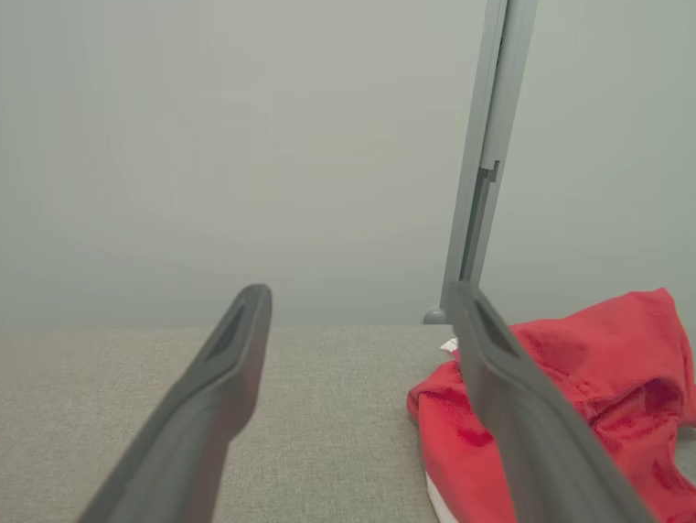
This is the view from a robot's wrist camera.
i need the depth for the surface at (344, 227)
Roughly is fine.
It's 28 in away.

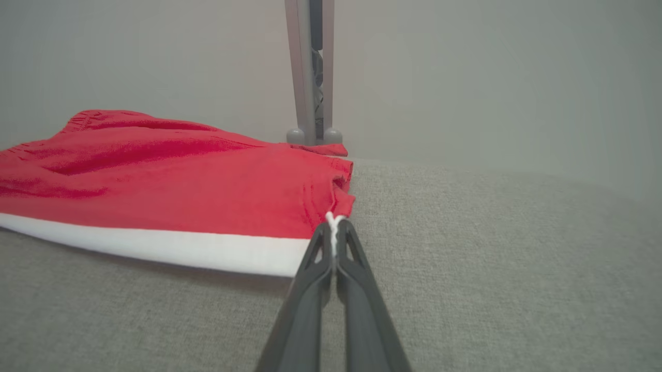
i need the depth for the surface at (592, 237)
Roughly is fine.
It's 7 in away.

